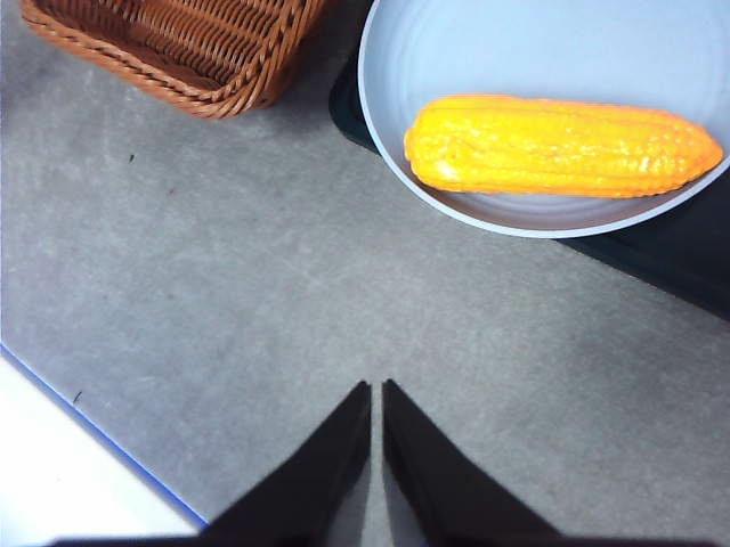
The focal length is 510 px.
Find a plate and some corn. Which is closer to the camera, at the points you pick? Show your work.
Plate: pixel (653, 54), depth ≈ 27.1 cm
Corn: pixel (470, 143), depth ≈ 24.3 cm
Depths: 24.3 < 27.1
Answer: corn
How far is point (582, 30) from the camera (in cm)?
28.5
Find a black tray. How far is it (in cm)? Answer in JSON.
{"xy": [675, 251], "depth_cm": 25.3}
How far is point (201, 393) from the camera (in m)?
0.305
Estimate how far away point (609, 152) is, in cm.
23.1
